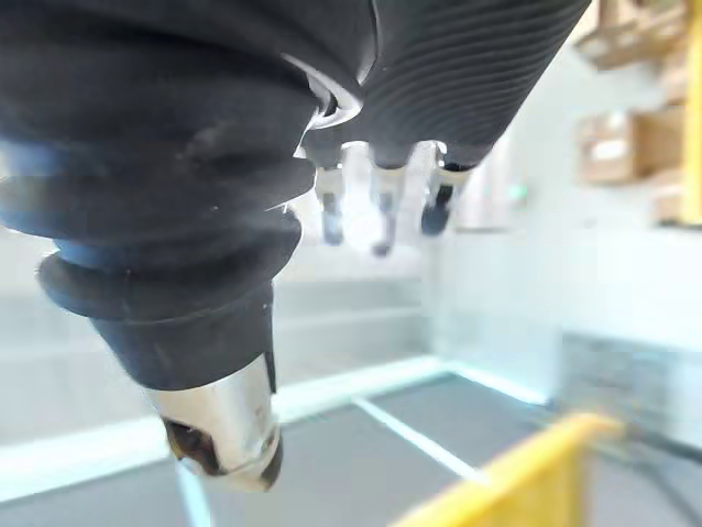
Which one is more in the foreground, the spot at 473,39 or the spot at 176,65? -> The spot at 176,65
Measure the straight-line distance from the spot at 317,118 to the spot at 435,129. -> 4.3 cm
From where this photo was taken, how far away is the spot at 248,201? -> 5.6 cm
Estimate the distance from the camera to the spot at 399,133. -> 10.3 cm
